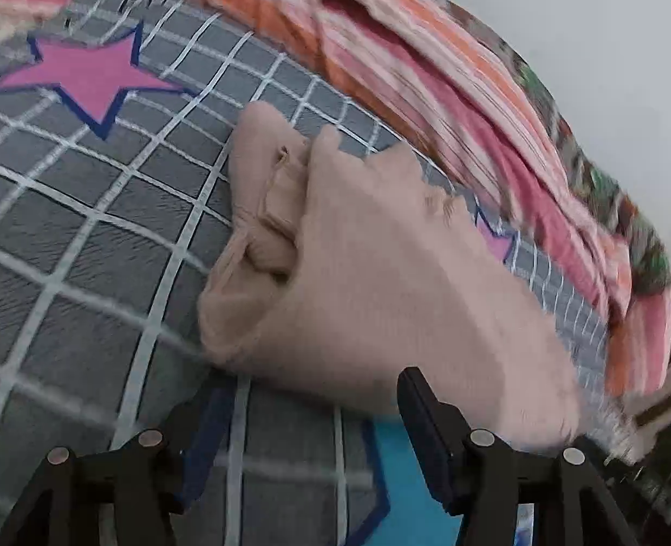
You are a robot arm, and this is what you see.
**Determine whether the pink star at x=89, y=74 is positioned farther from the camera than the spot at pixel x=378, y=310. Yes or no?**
yes

